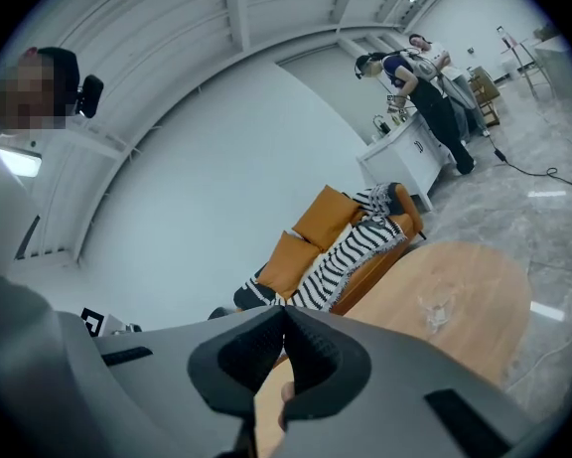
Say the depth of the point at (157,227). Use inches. The range from the camera to the point at (157,227) is 55.1 inches.
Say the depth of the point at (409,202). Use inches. The range from the camera to the point at (409,202) is 35.0 inches.
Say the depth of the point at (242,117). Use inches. The range from the camera to the point at (242,117) is 57.6 inches.
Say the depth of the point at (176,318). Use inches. The range from the camera to the point at (176,318) is 56.7 inches.
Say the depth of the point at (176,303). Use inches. The range from the camera to the point at (176,303) is 56.7 inches.
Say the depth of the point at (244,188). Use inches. The range from the camera to the point at (244,188) is 58.6 inches.
